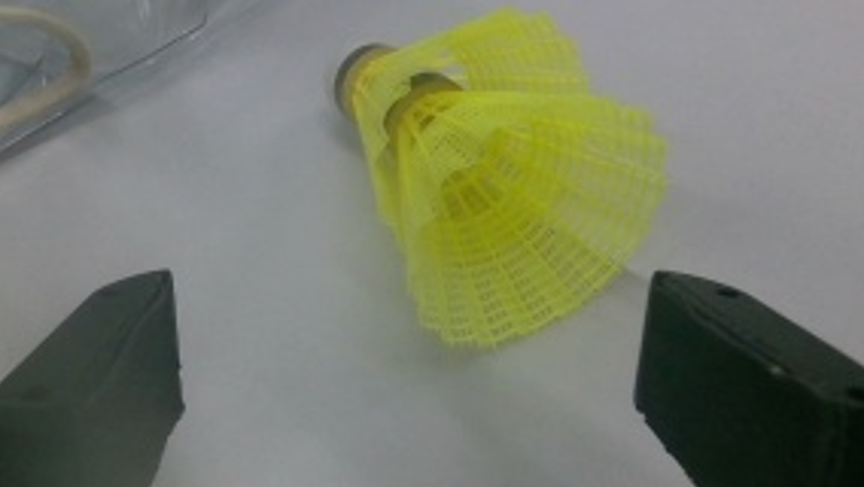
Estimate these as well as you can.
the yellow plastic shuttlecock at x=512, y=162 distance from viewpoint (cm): 18.0
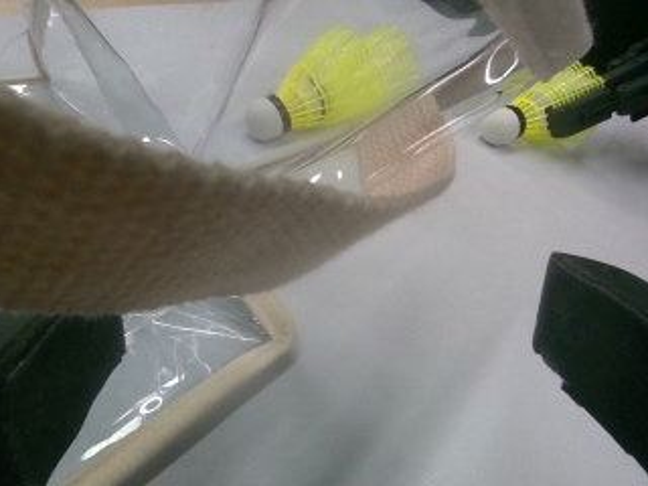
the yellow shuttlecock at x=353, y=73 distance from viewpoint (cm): 27.4
